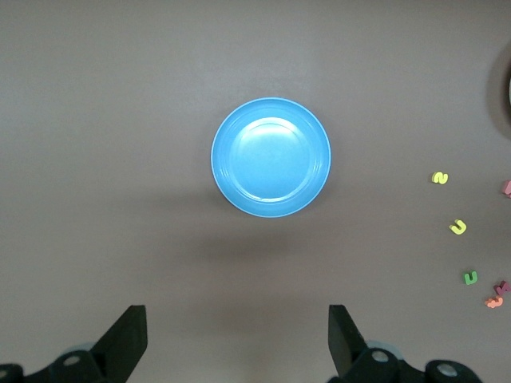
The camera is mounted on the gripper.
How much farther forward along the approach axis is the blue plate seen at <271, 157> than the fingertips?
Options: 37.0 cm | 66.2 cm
37.0 cm
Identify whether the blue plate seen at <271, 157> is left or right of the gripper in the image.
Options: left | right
right
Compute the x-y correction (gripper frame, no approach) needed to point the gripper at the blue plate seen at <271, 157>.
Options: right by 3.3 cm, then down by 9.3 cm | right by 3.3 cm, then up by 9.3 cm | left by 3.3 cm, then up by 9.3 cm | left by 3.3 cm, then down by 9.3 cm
right by 3.3 cm, then up by 9.3 cm
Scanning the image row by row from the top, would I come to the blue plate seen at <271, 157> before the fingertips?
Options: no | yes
yes
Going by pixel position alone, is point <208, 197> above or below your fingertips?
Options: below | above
above
